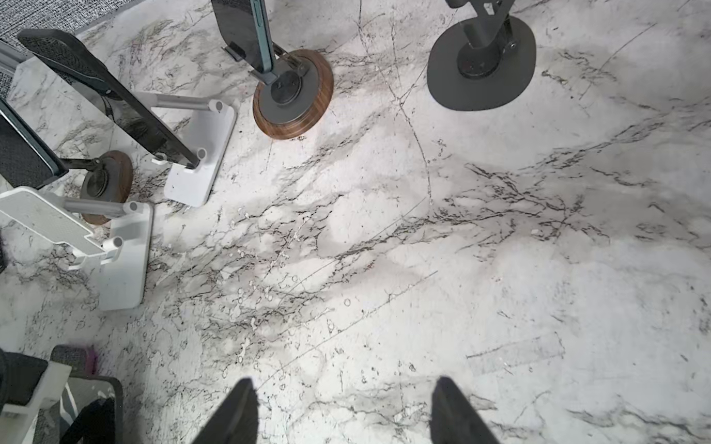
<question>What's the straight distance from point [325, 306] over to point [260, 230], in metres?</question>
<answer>0.098 m</answer>
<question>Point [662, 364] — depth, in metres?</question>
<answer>0.207 m</answer>
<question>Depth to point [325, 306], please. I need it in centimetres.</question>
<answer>28.9 cm</answer>
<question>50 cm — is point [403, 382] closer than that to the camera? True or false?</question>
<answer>True</answer>
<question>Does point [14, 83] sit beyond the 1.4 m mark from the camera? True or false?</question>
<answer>False</answer>
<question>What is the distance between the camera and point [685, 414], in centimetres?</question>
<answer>20.0 cm</answer>
